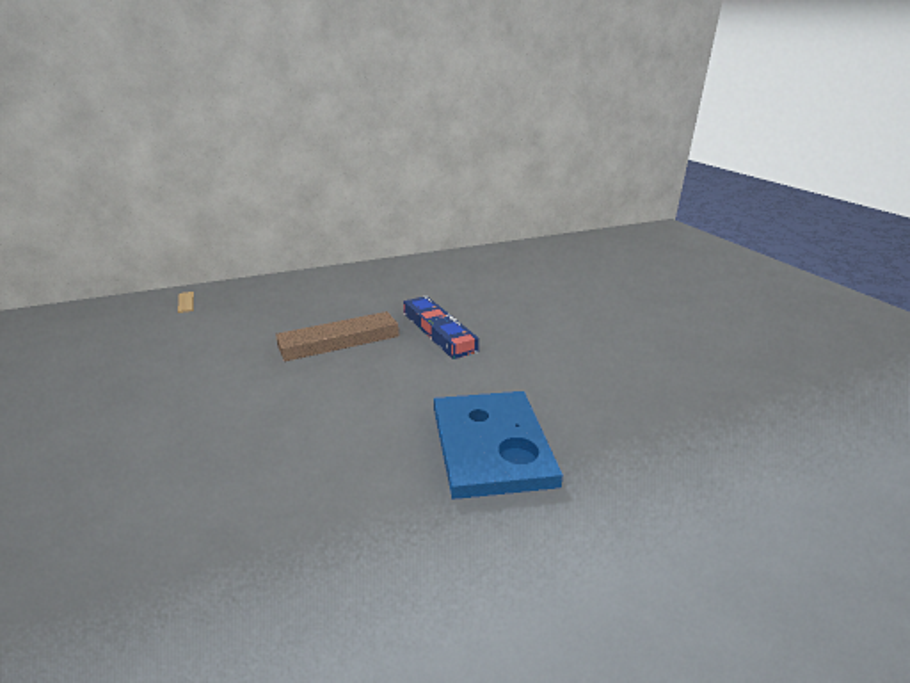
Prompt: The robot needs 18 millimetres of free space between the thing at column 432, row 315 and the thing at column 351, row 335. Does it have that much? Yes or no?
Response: Yes.

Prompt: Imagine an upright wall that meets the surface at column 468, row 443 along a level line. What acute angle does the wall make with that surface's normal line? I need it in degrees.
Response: 0 degrees.

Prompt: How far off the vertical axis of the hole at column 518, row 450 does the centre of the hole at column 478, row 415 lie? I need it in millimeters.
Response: 70 millimetres.

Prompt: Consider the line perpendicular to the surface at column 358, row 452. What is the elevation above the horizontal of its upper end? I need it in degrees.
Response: 90 degrees.

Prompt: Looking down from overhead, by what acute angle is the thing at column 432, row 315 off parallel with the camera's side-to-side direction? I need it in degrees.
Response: 60 degrees.

